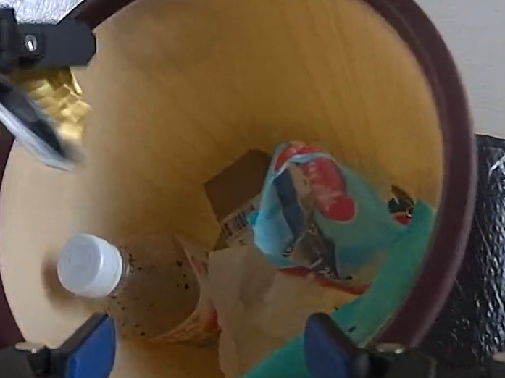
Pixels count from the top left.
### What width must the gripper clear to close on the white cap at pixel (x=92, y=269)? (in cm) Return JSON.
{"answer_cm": 3.5}

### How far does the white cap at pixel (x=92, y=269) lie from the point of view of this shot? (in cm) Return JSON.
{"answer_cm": 26.6}

